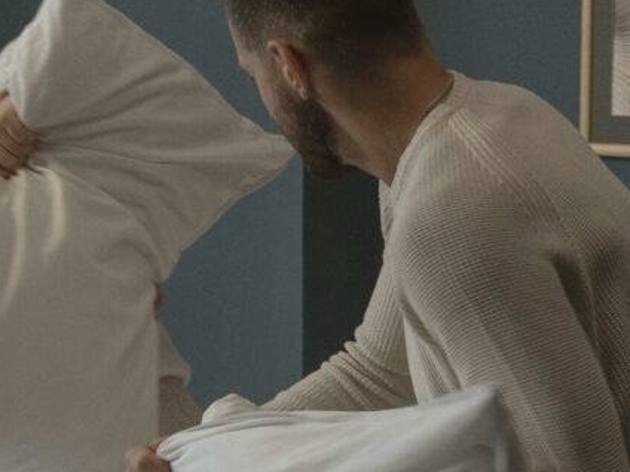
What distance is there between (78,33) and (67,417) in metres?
0.50

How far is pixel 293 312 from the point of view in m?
3.54

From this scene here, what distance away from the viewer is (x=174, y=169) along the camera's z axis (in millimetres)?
2324

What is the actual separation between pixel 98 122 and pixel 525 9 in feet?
4.33

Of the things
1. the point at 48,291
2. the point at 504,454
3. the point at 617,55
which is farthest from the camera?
the point at 617,55

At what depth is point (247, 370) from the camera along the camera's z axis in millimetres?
3669

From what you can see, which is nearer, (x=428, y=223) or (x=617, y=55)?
(x=428, y=223)

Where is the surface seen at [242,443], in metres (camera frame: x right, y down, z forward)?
(-0.06, 0.18, 1.51)

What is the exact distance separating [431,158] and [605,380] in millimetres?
233

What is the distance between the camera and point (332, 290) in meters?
3.58

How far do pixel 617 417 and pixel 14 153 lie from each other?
1.08 meters

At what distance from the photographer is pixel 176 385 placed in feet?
8.32

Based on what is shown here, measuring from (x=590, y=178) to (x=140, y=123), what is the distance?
3.11 feet

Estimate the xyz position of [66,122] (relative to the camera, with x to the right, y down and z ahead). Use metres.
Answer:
(-0.33, -0.15, 2.23)

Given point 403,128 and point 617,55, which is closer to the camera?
point 403,128

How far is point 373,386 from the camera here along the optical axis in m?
1.97

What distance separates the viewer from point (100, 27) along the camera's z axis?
2211mm

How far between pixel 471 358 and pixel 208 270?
7.75 feet

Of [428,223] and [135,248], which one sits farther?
[135,248]

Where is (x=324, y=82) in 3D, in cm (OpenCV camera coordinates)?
(1, -14, 158)

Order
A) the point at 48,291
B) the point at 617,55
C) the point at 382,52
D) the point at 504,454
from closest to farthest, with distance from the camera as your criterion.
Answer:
the point at 504,454 → the point at 382,52 → the point at 48,291 → the point at 617,55

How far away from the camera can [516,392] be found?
1378mm

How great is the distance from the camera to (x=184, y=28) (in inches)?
145
